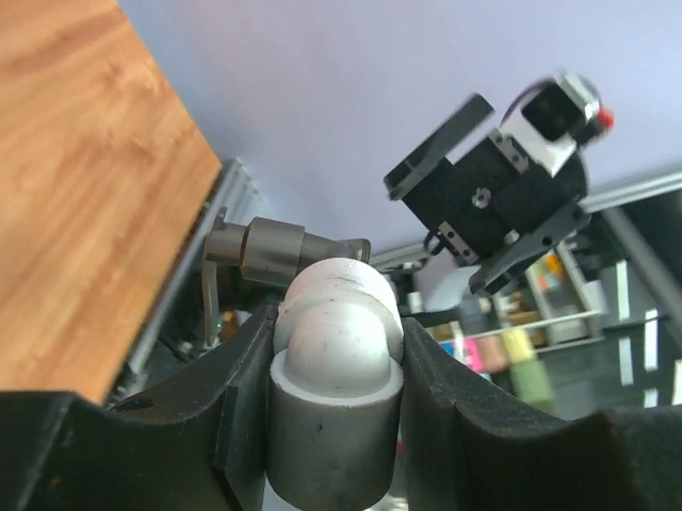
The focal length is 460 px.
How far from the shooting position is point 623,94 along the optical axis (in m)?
0.71

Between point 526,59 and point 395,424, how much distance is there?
0.72 metres

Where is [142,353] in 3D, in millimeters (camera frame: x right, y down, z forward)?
(-212, 105, 487)

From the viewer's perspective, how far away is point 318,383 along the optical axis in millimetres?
102

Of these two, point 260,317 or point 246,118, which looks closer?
point 260,317

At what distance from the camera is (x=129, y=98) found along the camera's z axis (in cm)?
58.3

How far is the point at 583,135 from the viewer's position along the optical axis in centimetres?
35.3

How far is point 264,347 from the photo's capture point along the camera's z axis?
0.363 ft

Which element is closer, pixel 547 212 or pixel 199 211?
pixel 547 212

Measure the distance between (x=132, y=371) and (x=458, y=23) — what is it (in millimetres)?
623

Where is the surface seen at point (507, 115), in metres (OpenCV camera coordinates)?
(0.134, -0.113, 0.371)

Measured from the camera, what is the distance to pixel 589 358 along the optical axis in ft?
13.68

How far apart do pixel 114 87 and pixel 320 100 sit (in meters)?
0.31

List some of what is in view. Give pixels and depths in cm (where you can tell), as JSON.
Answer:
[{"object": "white fitting", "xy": [339, 331], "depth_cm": 10.7}, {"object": "tap", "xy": [270, 250]}]

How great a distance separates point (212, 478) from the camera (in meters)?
0.07

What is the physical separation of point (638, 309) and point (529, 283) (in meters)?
0.98

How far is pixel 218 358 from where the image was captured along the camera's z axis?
0.10m

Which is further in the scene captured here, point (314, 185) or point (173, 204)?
point (314, 185)
